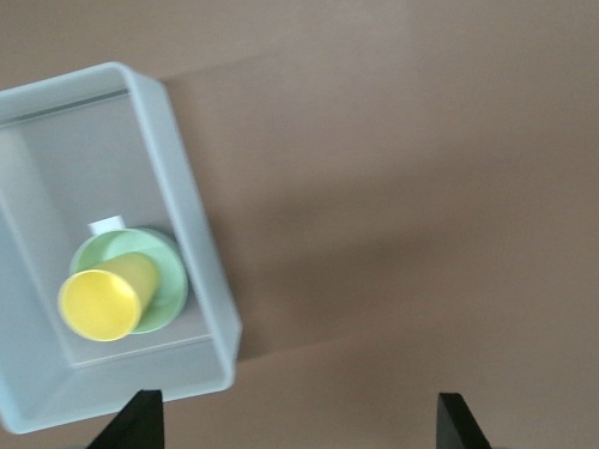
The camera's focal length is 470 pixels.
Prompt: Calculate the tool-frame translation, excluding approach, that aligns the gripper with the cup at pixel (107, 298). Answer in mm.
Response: left: 212; down: 37

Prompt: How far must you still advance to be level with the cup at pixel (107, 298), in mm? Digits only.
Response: 289

